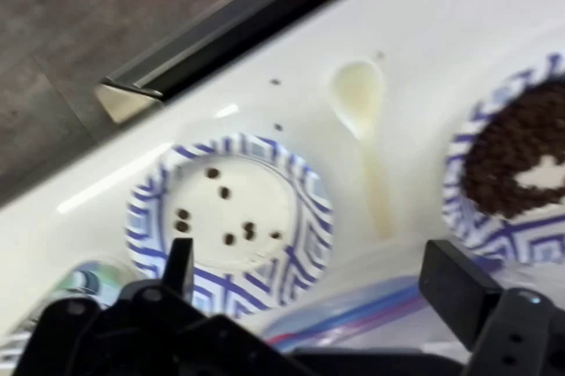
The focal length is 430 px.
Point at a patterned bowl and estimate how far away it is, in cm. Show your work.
Pixel: (231, 193)
Edges: (152, 171), (318, 277)
Apparent span = √((318 − 152)² + (277 − 171)²) = 197 px
Real span ≈ 14.0 cm
Distance = focal length × real span ÷ apparent span = 430 × 14.0 ÷ 197 = 30.6 cm
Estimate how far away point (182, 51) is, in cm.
35.3
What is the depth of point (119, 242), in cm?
36.5
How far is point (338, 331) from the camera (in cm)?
35.3
